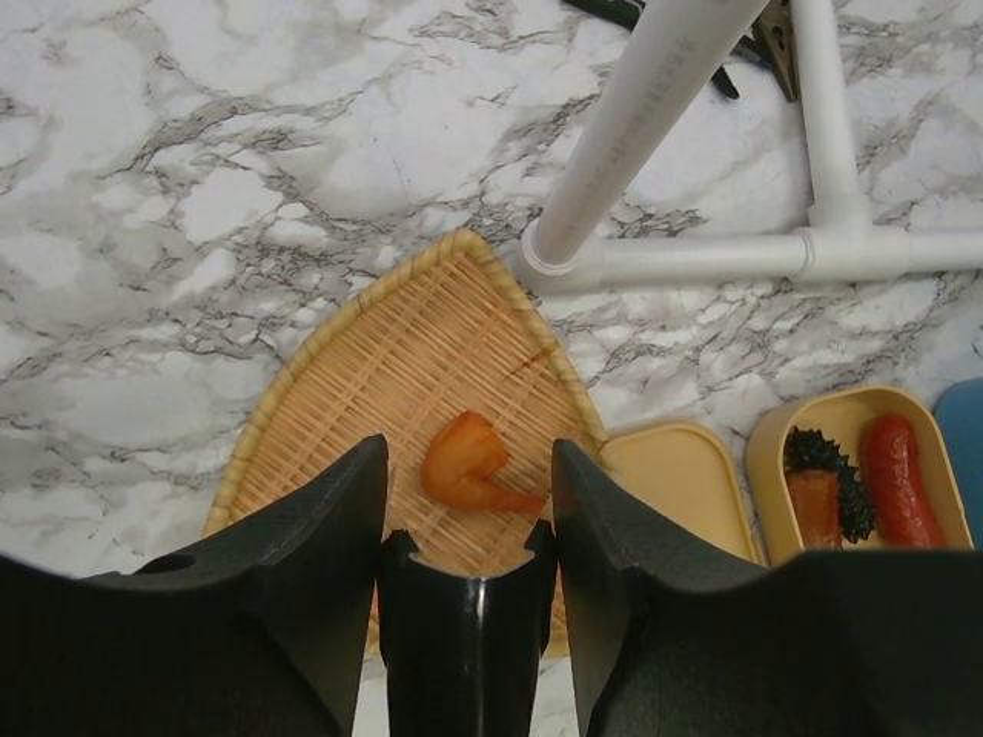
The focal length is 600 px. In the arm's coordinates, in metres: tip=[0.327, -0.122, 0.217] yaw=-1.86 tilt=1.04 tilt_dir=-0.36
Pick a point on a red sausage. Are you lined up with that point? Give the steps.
Red sausage: pixel (888, 456)
Where the gripper would land if lowered straight down: (444, 465)
Gap right in the picture: about 0.257 m
Gap up in the picture: about 0.005 m
Picture right, in the arm's axes = (cos(yaw), sin(yaw)) = (cos(-1.86), sin(-1.86)) = (-0.285, -0.958)
Picture up, in the arm's axes = (-sin(yaw), cos(yaw)) = (0.958, -0.285)
Move = gap right * picture right + gap up * picture up = 0.257 * (-0.285, -0.958) + 0.005 * (0.958, -0.285) = (-0.068, -0.248) m
Target = tip + move = (0.327, -0.122) + (-0.068, -0.248) = (0.259, -0.370) m
Distance to move = sqrt((-0.068)^2 + (-0.248)^2) = 0.257 m
Lined up (within 0.02 m)? 0.257 >= 0.02, so no
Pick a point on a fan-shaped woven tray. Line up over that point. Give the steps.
Fan-shaped woven tray: pixel (446, 338)
Where the gripper would land if lowered straight down: (444, 465)
Gap right in the picture: about 0.000 m
Gap up in the picture: about 0.071 m
Picture right, in the arm's axes = (cos(yaw), sin(yaw)) = (cos(-1.86), sin(-1.86)) = (-0.285, -0.958)
Picture up, in the arm's axes = (-sin(yaw), cos(yaw)) = (0.958, -0.285)
Move = gap right * picture right + gap up * picture up = 0.000 * (-0.285, -0.958) + 0.071 * (0.958, -0.285) = (0.068, -0.020) m
Target = tip + move = (0.327, -0.122) + (0.068, -0.020) = (0.395, -0.142) m
Distance to move = sqrt(0.068^2 + (-0.020)^2) = 0.071 m
Lined up already (within 0.02 m)? 0.071 >= 0.02, so no
